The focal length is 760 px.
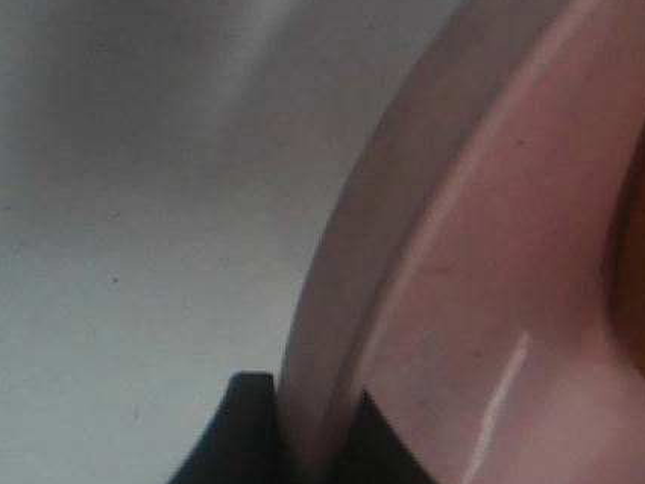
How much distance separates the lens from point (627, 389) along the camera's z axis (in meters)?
0.146

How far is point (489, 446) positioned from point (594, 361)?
1.01 inches

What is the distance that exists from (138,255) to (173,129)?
35mm

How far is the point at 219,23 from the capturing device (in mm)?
192

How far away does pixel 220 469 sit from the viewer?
0.282 feet

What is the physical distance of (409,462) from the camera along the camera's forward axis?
3.50 inches

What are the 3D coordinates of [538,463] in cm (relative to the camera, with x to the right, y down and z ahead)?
(3.9, 4.0, 14.1)

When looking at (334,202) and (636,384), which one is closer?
(636,384)

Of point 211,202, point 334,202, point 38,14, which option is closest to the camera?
point 38,14

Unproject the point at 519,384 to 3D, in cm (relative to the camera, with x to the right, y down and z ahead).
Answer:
(3.4, 2.5, 13.3)

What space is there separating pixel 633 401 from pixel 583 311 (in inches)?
0.99

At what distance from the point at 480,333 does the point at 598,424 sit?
1.55 inches

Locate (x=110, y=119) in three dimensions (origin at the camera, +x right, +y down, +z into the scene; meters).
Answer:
(-0.053, -0.030, 0.185)

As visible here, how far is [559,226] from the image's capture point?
12.4 cm

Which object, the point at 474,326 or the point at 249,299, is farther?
the point at 249,299

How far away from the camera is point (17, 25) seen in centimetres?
16.7

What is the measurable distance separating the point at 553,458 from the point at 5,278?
0.432 ft

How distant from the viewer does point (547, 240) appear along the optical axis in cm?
12.4

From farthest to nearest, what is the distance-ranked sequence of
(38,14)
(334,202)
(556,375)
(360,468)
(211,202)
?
1. (334,202)
2. (211,202)
3. (38,14)
4. (556,375)
5. (360,468)

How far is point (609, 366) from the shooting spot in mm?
143

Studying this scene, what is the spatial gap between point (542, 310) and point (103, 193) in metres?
0.114

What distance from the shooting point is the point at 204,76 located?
7.66 inches
